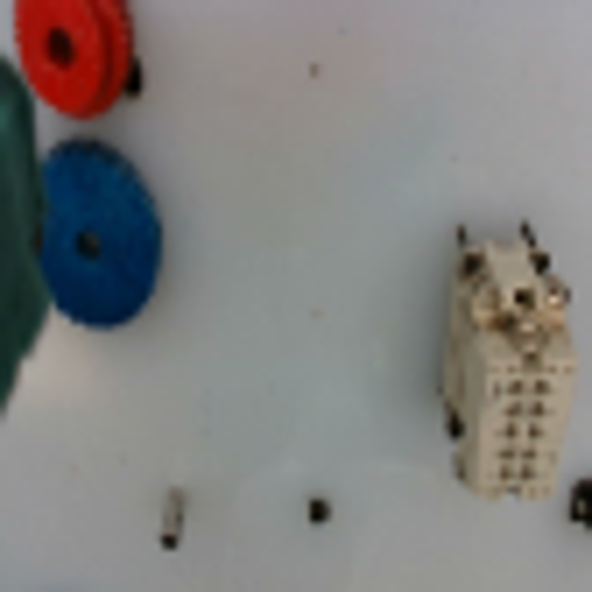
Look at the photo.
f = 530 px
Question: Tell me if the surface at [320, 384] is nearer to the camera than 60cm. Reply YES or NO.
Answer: YES

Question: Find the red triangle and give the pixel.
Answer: There isn't a red triangle in this view.

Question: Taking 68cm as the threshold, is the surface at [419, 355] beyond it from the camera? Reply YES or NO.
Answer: NO

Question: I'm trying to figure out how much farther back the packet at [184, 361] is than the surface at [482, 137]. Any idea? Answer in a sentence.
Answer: There isn't a packet in this view.

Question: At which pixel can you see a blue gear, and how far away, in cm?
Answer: [102, 236], 28.6cm

